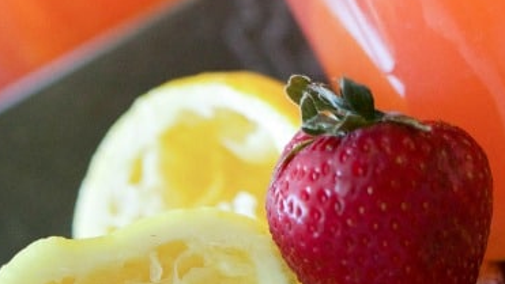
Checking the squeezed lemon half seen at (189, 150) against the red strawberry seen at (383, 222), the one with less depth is the red strawberry.
